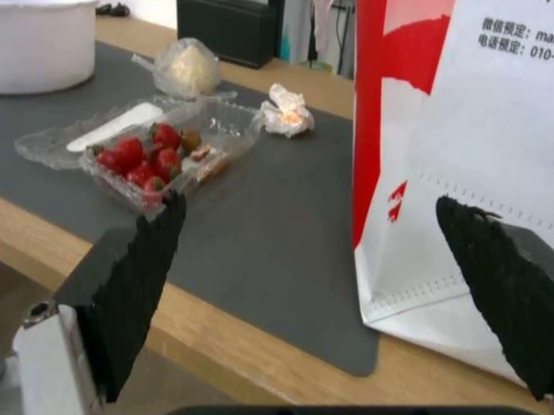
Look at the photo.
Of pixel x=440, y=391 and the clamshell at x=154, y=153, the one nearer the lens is pixel x=440, y=391.
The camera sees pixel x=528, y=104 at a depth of 15.3 cm.
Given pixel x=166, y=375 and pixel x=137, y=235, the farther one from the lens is pixel x=166, y=375.
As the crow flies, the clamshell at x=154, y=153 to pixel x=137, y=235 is 24.2 cm.
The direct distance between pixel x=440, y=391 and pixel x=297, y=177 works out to 22.9 cm.
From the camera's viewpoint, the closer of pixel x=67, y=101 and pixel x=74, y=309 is pixel x=74, y=309.
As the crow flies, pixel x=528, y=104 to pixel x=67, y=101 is 50.9 cm.
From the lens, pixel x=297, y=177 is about 37.9 cm away.
